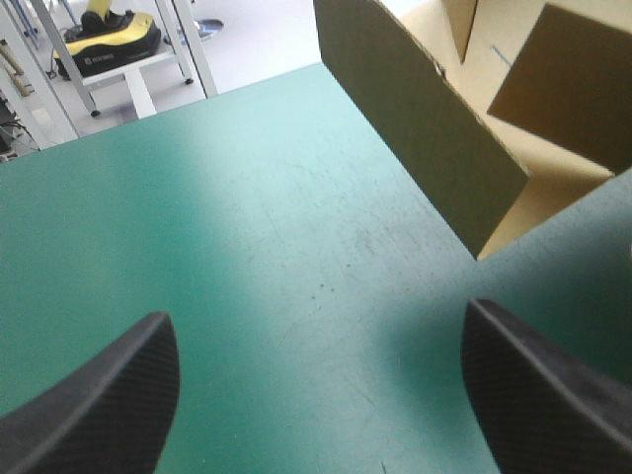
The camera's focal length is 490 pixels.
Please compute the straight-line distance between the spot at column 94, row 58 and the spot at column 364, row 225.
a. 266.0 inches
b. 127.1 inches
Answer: b
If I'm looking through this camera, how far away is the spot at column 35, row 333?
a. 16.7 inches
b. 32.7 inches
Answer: a
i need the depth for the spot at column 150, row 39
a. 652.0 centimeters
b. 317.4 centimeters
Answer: b
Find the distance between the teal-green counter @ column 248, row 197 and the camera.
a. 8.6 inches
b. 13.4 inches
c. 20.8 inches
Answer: c
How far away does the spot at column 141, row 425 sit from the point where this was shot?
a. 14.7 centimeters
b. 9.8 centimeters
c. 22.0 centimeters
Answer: b
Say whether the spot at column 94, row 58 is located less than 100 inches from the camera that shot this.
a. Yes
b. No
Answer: b
